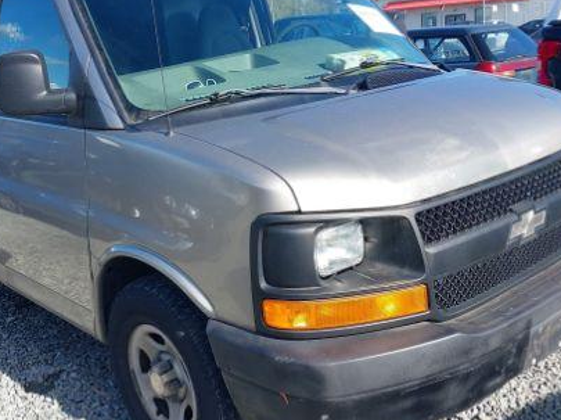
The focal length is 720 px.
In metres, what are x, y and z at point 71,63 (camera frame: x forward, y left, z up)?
(3.04, 0.90, 0.63)

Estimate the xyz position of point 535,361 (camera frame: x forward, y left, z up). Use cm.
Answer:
(273, -92, -55)

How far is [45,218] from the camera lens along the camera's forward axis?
3.32 m

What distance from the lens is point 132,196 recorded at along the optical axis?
2730mm

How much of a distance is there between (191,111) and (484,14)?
3448 centimetres

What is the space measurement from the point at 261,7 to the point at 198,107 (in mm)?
1003

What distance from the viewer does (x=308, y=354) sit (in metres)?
2.29

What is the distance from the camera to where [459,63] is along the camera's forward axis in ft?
33.1

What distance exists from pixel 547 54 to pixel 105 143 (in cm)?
369

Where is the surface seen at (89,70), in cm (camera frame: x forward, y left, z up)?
(295, 80, 58)

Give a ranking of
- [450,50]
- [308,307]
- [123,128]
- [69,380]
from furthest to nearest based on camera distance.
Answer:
1. [450,50]
2. [69,380]
3. [123,128]
4. [308,307]

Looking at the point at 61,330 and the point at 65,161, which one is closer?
the point at 65,161

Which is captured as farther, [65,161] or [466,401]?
[65,161]

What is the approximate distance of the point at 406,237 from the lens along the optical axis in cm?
237

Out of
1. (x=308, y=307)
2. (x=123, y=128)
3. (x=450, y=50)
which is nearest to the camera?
(x=308, y=307)

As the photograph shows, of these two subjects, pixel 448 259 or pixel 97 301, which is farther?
pixel 97 301

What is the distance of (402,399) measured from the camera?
2.36m

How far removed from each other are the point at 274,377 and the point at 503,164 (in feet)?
3.67

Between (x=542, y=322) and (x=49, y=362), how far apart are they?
2.70 m

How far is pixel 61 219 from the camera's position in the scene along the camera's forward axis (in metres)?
3.20

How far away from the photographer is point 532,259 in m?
2.88

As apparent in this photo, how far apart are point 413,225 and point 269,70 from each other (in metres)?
1.20

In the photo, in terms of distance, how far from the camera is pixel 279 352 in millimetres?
2305
